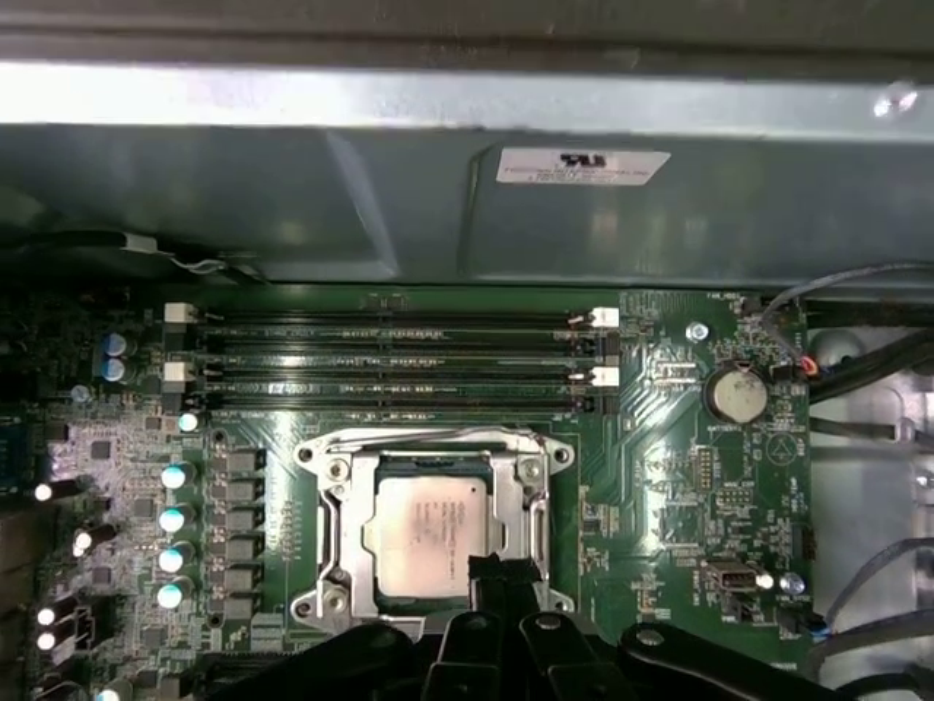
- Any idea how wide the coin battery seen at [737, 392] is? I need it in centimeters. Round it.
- 2 cm
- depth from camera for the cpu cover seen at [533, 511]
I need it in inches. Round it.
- 8 in
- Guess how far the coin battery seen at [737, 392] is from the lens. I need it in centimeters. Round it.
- 21 cm
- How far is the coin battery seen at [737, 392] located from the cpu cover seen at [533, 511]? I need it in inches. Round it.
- 3 in
